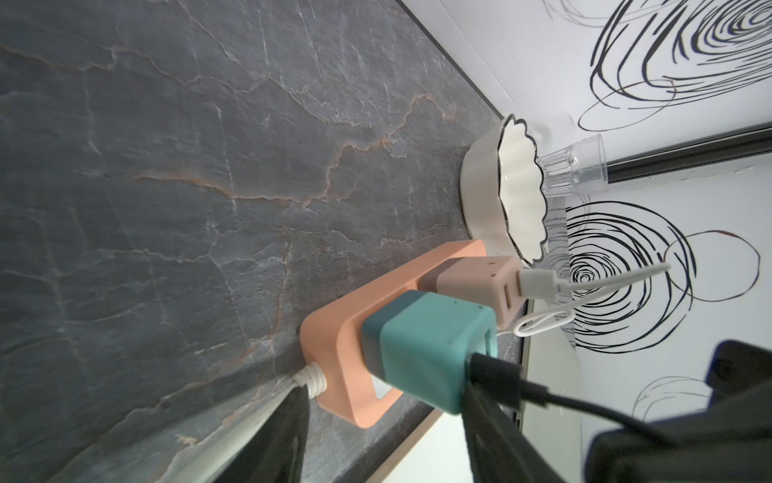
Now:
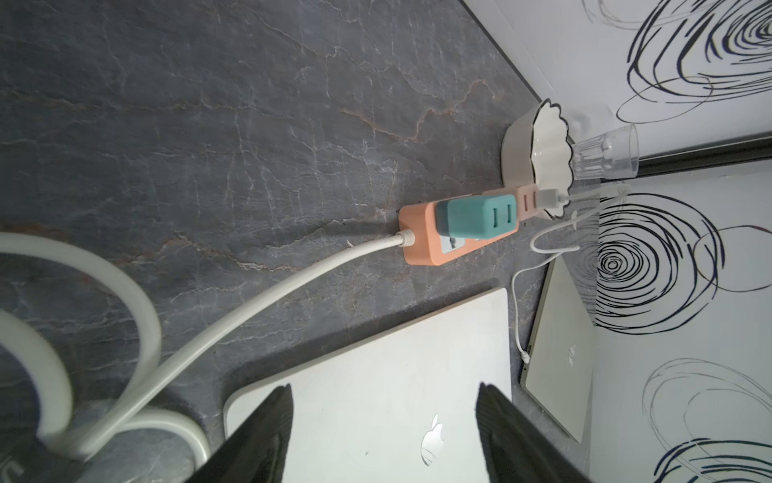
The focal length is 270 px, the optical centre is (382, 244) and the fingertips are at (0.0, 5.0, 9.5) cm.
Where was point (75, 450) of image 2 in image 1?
out of view
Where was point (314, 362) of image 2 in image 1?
out of view
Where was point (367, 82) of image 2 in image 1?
[209, 114]
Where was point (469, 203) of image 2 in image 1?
[418, 350]
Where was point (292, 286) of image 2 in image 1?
out of view
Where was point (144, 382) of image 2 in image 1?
out of view
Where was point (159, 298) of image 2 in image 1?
out of view
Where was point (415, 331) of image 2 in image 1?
out of view
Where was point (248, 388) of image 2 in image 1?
out of view
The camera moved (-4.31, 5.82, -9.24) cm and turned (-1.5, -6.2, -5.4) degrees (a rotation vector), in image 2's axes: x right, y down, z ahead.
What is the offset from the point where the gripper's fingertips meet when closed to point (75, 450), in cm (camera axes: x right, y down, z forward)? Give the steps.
Match in image 1: out of view, so can't triangulate
Estimated depth ≈ 9.2 cm
Right of the camera ≈ -10.5 cm
Down from the camera ≈ 6.6 cm
Offset = (right, down, depth) - fingertips = (-10.5, 6.6, 9.2) - (0.0, 5.0, 9.5) = (-10.5, 1.6, -0.3) cm
Is that point where the fingertips would close? no
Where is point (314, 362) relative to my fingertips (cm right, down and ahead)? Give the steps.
Match in image 1: out of view, so can't triangulate
Estimated depth ≈ 17.3 cm
Right of the camera ≈ -4.4 cm
Down from the camera ≈ 7.0 cm
Offset = (right, down, depth) - fingertips = (-4.4, 7.0, 17.3) - (0.0, 5.0, 9.5) = (-4.4, 2.0, 7.8) cm
Is that point where the fingertips would close? no
